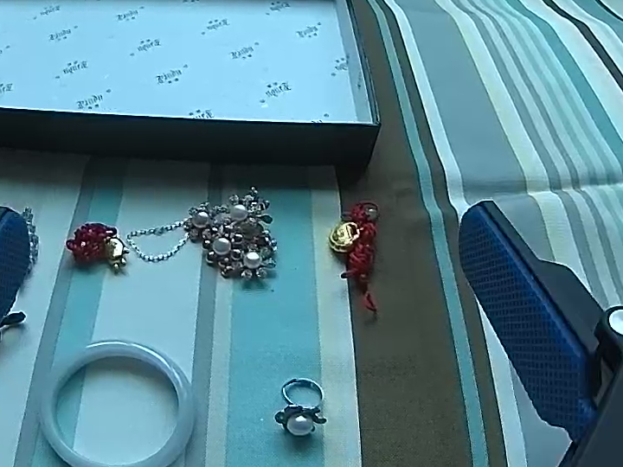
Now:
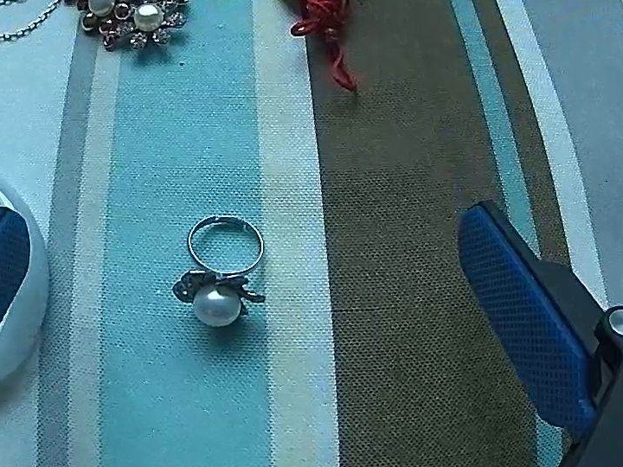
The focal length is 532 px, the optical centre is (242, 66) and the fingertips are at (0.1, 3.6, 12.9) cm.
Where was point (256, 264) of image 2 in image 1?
[320, 405]
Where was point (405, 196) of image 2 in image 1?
[403, 374]
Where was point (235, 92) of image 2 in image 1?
[305, 310]
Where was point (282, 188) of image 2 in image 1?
[333, 366]
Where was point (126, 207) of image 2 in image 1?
[241, 373]
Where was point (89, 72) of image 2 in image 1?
[212, 290]
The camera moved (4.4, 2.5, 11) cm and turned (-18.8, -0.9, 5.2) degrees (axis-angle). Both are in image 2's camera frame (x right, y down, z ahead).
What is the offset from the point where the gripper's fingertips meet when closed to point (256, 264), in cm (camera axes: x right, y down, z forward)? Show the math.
Match in image 1: (320, 405)
Lens distortion: too large to triangulate
Depth: about 12.4 cm
Right of the camera: about 0.3 cm
Down from the camera: about 4.9 cm
Offset = (right, down, depth) - fingertips = (0.3, 4.9, 12.4) - (0.1, 3.6, 12.9) = (0.2, 1.3, -0.5) cm
Between the fingers? maybe
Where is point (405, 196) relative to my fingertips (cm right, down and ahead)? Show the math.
Match in image 1: (403, 374)
Lens distortion: too large to triangulate
Depth: about 13.5 cm
Right of the camera: about 4.4 cm
Down from the camera: about 3.5 cm
Offset = (right, down, depth) - fingertips = (4.4, 3.5, 13.5) - (0.1, 3.6, 12.9) = (4.3, -0.1, 0.6) cm
Between the fingers? maybe
